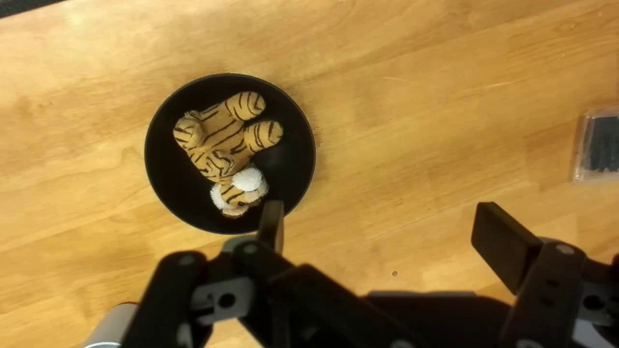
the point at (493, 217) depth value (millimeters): 143
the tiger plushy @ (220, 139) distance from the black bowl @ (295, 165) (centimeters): 8.9
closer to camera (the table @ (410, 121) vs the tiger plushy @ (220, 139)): tiger plushy
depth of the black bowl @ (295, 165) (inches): 16.2
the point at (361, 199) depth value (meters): 0.477
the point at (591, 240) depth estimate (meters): 0.564
